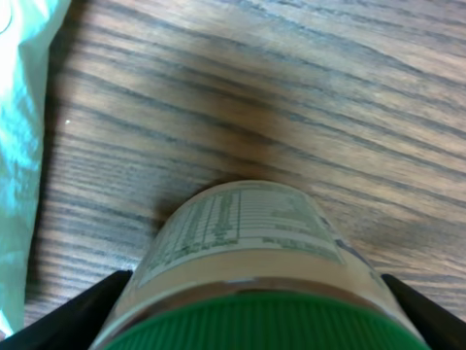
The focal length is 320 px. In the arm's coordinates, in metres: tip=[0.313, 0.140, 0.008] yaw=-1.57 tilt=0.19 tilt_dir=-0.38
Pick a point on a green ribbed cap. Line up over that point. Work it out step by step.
Green ribbed cap: pixel (292, 321)
Spot straight below the gripper: (252, 261)
Gap right in the picture ≈ 0.004 m
Gap up in the picture ≈ 0.021 m, ignoring height (the point only appears below the landing spot because of the viewpoint)
Picture right, in the arm's axes = (cos(yaw), sin(yaw)) = (cos(-1.57), sin(-1.57)) = (0.001, -1.000)
Picture up, in the arm's axes = (-sin(yaw), cos(yaw)) = (1.000, 0.001)
Move = gap right * picture right + gap up * picture up = 0.004 * (0.001, -1.000) + 0.021 * (1.000, 0.001) = (0.021, -0.004) m
New position = tip + move = (0.313, 0.140) + (0.021, -0.004) = (0.334, 0.136) m
Length of the move = sqrt(0.021^2 + (-0.004)^2) = 0.021 m
Lined up before moving (within 0.02 m)? 0.021 >= 0.02, so no
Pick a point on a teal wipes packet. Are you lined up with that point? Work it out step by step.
Teal wipes packet: pixel (1, 29)
Spot straight below the gripper: (252, 261)
Gap right in the picture ≈ -0.056 m
Gap up in the picture ≈ 0.071 m
Picture right, in the arm's axes = (cos(yaw), sin(yaw)) = (cos(-1.57), sin(-1.57)) = (0.001, -1.000)
Picture up, in the arm's axes = (-sin(yaw), cos(yaw)) = (1.000, 0.001)
Move = gap right * picture right + gap up * picture up = -0.056 * (0.001, -1.000) + 0.071 * (1.000, 0.001) = (0.071, 0.056) m
New position = tip + move = (0.313, 0.140) + (0.071, 0.056) = (0.384, 0.196) m
Length of the move = sqrt(0.071^2 + 0.056^2) = 0.090 m
Lined up (within 0.02 m)? 0.090 >= 0.02, so no
